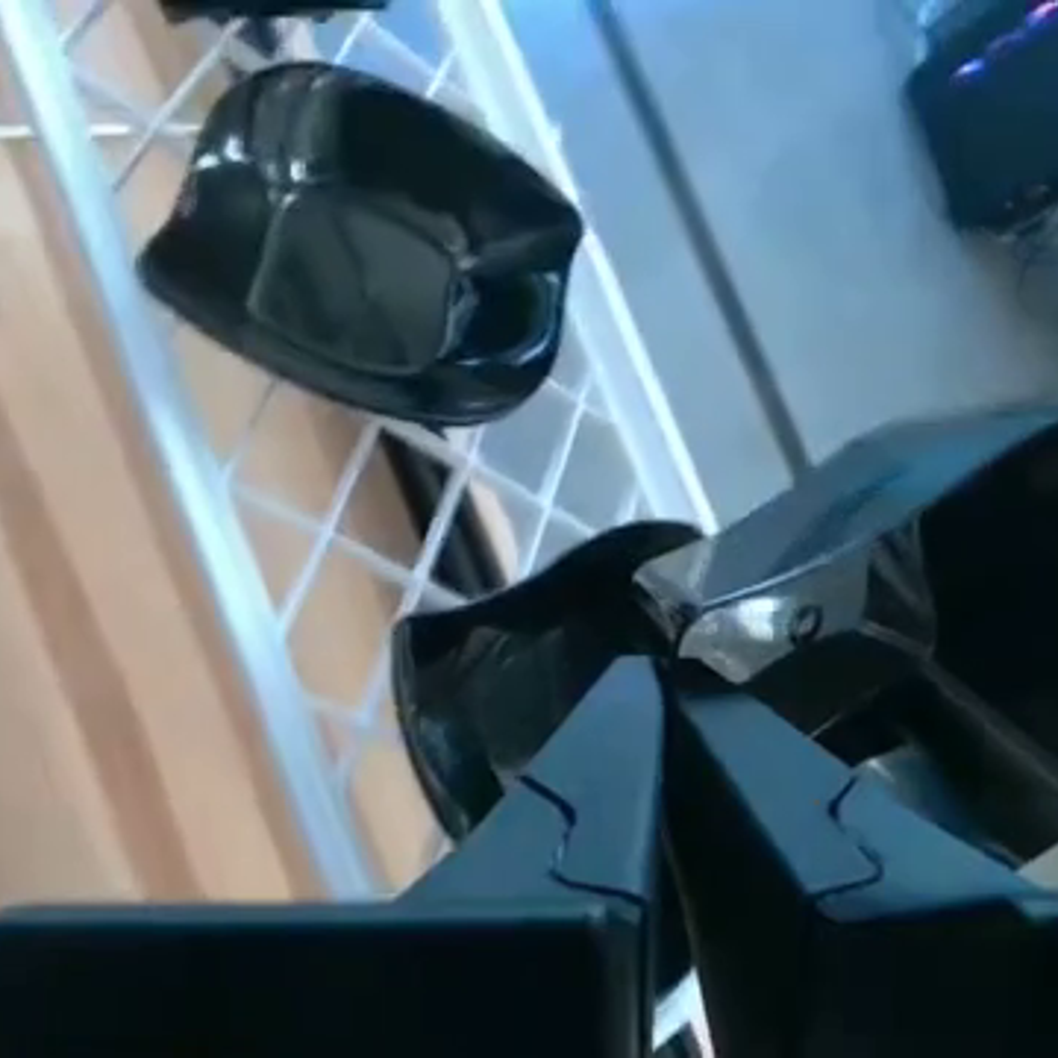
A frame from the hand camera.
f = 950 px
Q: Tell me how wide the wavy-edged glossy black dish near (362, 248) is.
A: ~8.7 cm
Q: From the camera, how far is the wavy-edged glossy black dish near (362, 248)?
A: ~21.4 cm
